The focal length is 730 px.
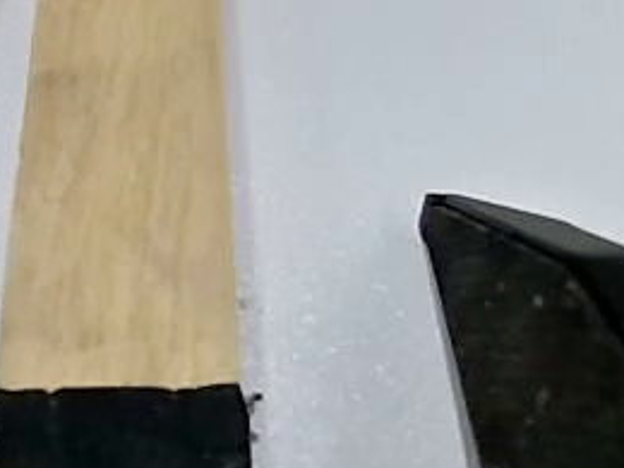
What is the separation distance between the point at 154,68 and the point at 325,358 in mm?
44

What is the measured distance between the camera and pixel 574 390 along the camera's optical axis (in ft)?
0.24

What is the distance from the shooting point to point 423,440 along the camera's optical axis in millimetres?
94

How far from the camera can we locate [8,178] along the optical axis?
3.87 inches

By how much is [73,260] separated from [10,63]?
0.04 m

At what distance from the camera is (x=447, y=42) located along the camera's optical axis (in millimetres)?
115

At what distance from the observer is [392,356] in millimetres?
98

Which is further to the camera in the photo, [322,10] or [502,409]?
[322,10]

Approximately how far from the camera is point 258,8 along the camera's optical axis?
114mm

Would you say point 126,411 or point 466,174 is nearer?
point 126,411

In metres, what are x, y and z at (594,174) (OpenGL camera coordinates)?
(0.038, 0.009, -0.109)

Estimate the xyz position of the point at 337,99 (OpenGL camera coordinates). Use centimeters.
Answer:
(0.4, 2.0, -10.8)

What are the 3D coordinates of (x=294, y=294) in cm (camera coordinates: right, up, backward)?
(-0.3, -0.8, -9.9)

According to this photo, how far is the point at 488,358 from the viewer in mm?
89

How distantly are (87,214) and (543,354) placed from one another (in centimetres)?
5.0

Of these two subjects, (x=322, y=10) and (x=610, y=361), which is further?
(x=322, y=10)

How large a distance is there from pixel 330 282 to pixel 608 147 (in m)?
0.04

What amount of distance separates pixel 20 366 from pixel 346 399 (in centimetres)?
4.0

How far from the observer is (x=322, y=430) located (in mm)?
92

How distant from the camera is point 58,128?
8.6cm

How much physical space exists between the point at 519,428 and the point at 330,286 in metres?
0.03
